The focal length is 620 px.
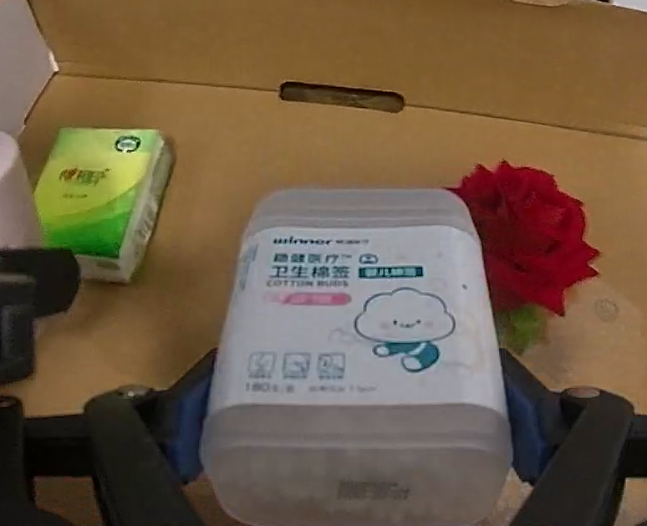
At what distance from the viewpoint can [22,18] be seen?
263 millimetres

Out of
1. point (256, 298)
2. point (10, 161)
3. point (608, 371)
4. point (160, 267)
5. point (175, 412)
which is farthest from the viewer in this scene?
point (160, 267)

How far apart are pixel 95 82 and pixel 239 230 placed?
0.13 m

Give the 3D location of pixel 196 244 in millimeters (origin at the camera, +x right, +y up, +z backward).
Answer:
(-50, 7, -243)

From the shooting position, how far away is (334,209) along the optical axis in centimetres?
14.6

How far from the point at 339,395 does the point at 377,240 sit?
4.2cm

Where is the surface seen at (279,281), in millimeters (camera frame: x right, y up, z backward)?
(-9, -4, -129)

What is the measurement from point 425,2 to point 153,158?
0.13 metres

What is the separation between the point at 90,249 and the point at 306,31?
129 mm

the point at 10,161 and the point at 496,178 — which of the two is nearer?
the point at 10,161

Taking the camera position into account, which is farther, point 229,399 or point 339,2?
point 339,2

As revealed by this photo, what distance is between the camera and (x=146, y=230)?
0.786 feet

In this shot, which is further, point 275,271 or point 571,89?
point 571,89

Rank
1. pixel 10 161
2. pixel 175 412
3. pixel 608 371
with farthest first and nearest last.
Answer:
pixel 608 371 > pixel 10 161 > pixel 175 412

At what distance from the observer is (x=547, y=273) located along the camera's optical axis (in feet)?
0.68

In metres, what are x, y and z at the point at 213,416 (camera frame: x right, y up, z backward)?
(-0.020, -0.027, -0.108)

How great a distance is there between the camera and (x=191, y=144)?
273 mm

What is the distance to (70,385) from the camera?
0.21 meters

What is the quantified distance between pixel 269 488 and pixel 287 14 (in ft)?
0.67

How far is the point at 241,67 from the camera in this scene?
28.0cm

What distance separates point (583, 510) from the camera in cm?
6.3

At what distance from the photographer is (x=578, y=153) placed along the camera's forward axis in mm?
263

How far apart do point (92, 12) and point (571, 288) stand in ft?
0.81
